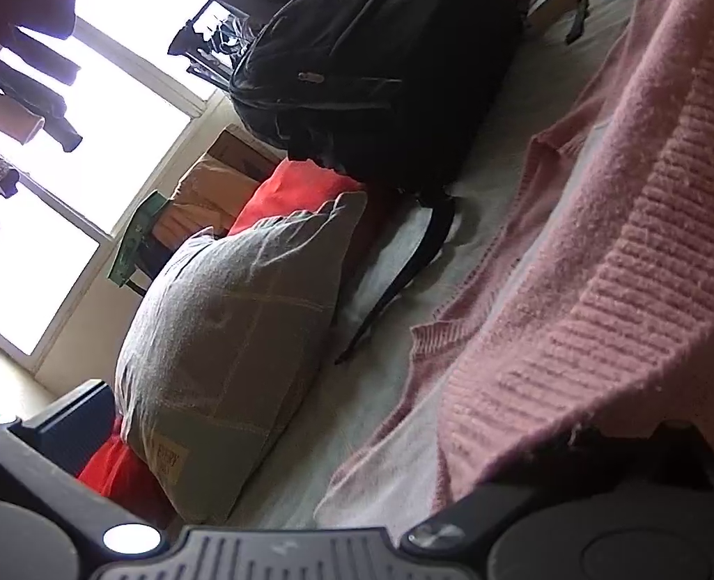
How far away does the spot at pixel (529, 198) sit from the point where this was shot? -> Approximately 38.9 cm.
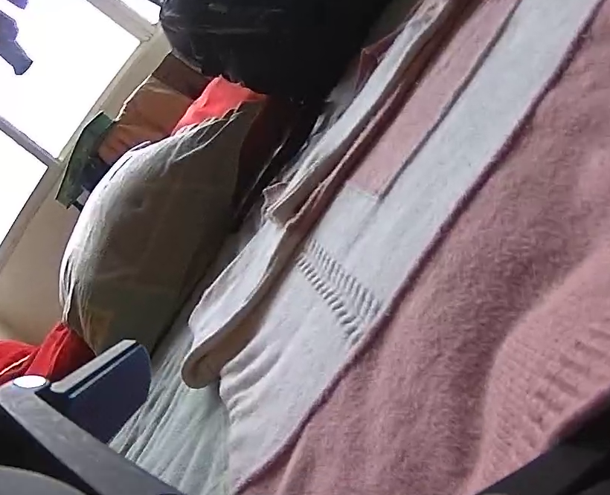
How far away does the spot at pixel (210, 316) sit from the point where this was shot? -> Approximately 47.3 cm.
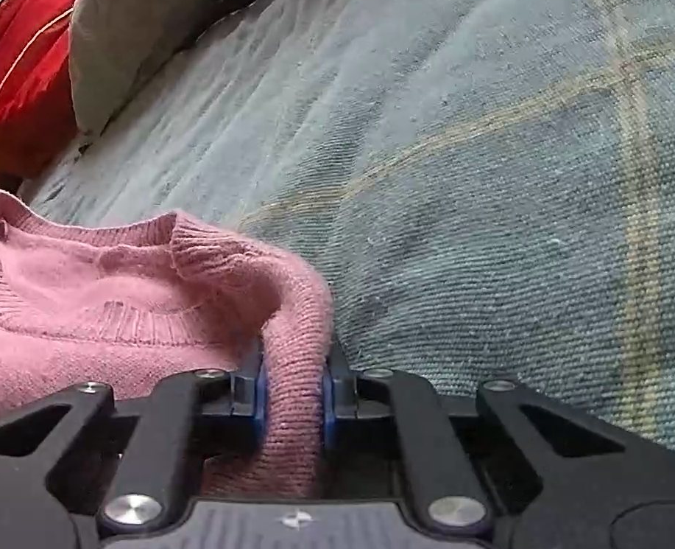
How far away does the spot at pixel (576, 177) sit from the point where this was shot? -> Approximately 11.6 cm.
